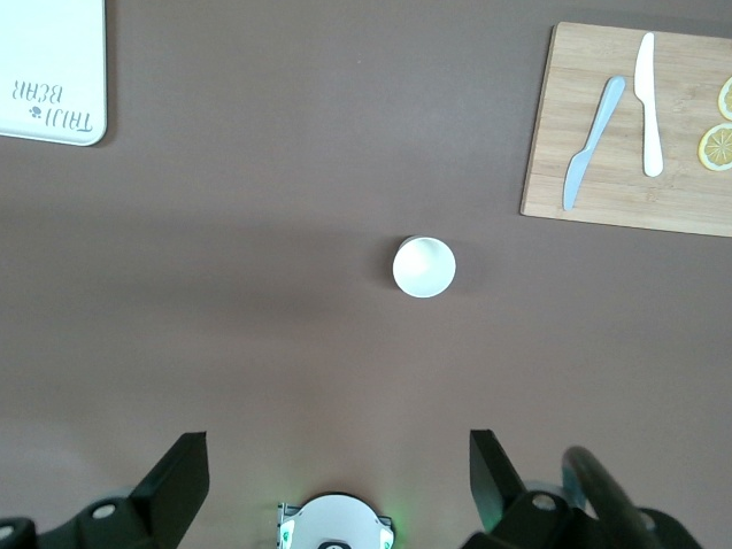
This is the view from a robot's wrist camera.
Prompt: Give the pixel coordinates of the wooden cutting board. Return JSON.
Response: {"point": [607, 182]}

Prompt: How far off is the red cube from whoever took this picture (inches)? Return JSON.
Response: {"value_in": null}

